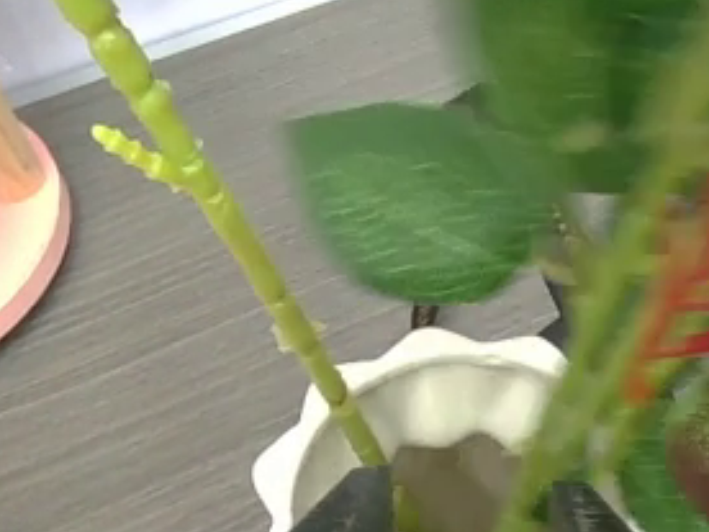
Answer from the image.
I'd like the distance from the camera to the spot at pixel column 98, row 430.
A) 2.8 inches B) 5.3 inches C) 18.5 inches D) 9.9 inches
C

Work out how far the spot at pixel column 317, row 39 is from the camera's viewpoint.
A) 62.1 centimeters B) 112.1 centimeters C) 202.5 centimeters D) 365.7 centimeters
A

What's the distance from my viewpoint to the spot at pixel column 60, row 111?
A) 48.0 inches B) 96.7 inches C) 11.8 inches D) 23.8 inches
D

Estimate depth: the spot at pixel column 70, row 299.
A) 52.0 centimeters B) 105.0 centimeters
A

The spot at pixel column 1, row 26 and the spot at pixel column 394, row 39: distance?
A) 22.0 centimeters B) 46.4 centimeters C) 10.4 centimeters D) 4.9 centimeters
A

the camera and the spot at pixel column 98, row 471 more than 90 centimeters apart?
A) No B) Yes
A

